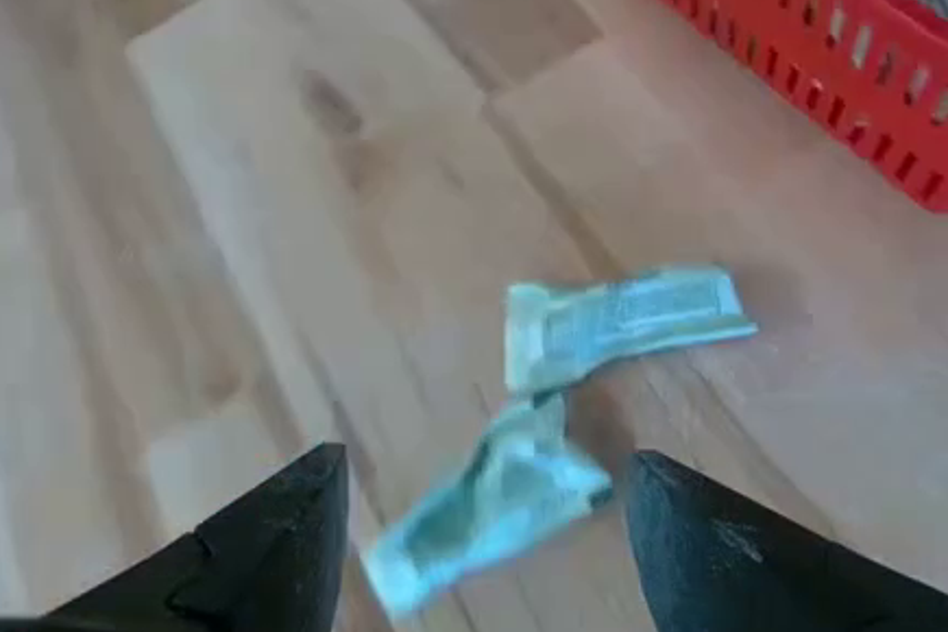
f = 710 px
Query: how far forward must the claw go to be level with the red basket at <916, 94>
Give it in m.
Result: Approx. 0.061 meters.
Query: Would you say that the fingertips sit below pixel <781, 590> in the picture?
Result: No.
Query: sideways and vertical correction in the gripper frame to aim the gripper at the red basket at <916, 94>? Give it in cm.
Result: Move the gripper 9.1 centimeters right and 5.8 centimeters up.
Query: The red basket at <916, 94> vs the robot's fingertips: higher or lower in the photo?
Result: In the photo, the red basket at <916, 94> appears higher than the robot's fingertips.
